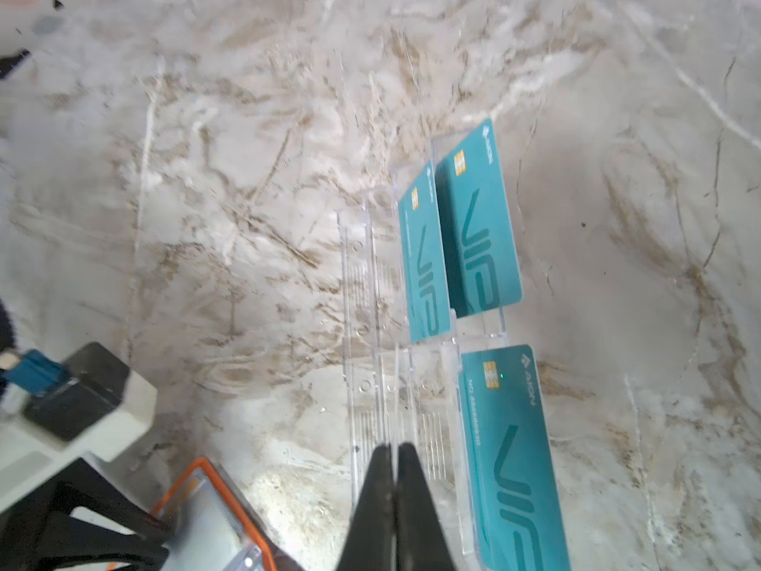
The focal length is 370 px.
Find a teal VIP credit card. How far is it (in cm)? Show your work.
Location: (419, 209)
Edges: (415, 178), (431, 336)
Span in pixels = sqrt((431 - 415)^2 + (336 - 178)^2) = 159 px
Physical span: about 8.6 cm
Distance from the camera = focal length * physical span / span in pixels = 370 * 8.6 / 159 = 20.0 cm
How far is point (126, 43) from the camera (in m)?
0.397
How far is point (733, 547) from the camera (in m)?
0.206
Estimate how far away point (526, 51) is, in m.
0.312
